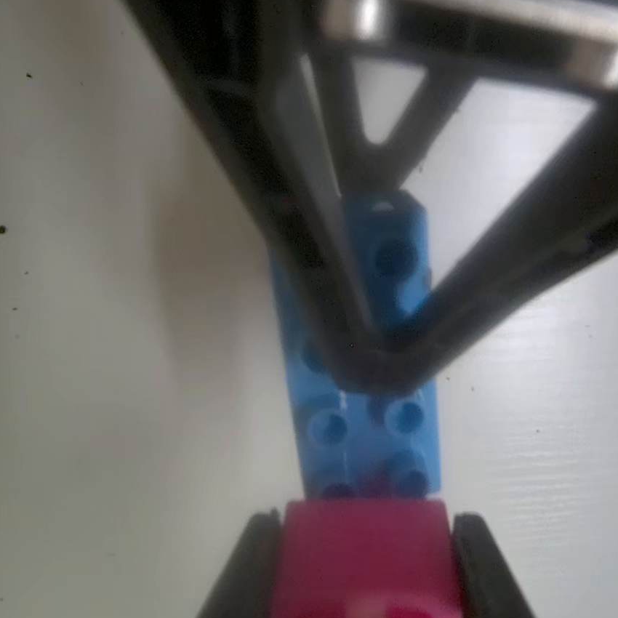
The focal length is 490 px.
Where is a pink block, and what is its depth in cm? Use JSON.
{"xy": [366, 598], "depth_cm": 7.3}
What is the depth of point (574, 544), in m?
0.220
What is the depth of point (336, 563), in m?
0.078
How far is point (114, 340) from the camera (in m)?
0.167
